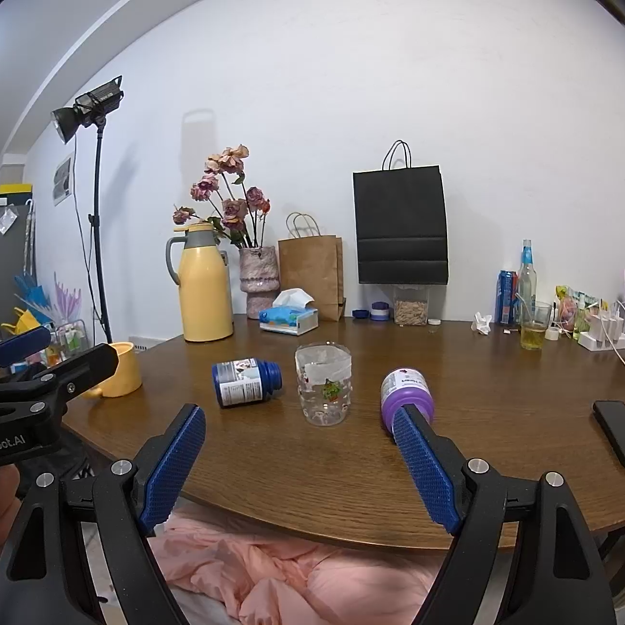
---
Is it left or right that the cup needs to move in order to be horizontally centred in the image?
Right
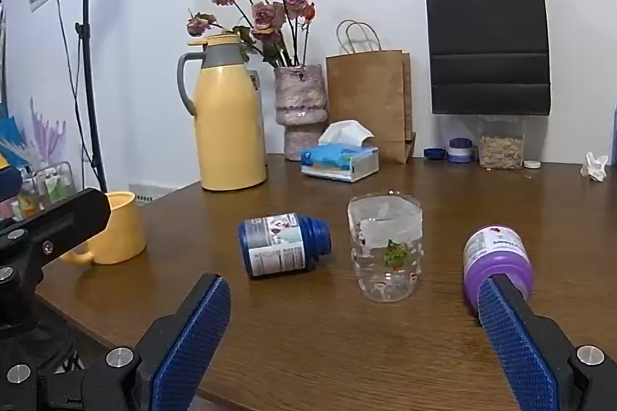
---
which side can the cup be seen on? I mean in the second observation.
Left
